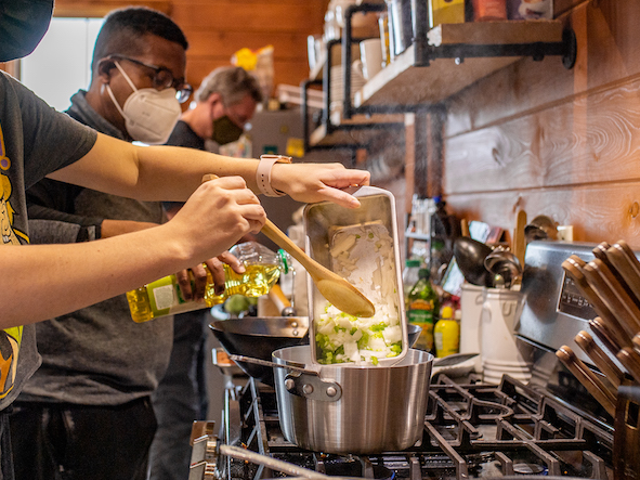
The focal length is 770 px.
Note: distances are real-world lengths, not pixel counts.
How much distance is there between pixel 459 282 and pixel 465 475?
1.31 meters

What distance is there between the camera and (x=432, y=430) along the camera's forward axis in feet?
4.29

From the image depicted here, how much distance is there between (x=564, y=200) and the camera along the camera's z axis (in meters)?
2.01

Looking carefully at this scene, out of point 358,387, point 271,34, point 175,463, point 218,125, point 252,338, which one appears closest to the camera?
point 358,387

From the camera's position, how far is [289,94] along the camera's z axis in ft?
16.2

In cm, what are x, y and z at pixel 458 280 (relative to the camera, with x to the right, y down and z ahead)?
(43, 12, 238)

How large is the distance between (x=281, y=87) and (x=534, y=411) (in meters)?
3.74

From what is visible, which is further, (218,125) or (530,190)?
(218,125)

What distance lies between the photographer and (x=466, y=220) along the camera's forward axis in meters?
2.79

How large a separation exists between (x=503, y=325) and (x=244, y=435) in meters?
0.73

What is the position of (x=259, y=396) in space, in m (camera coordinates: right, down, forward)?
(-0.13, 0.32, 1.63)

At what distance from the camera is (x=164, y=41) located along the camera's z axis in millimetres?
2260

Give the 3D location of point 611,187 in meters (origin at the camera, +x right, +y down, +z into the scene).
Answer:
(0.66, -0.12, 1.76)

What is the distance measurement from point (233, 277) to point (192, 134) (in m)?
1.96

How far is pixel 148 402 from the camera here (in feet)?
6.77

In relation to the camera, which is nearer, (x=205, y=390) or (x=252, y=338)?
(x=252, y=338)

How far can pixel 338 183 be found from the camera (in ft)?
4.73

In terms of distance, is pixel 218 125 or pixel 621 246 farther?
pixel 218 125

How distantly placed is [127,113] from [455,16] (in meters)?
0.98

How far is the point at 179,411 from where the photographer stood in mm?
3233

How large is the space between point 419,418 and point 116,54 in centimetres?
149

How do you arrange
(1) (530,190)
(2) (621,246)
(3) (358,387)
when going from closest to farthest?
(2) (621,246), (3) (358,387), (1) (530,190)

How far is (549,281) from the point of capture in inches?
67.2
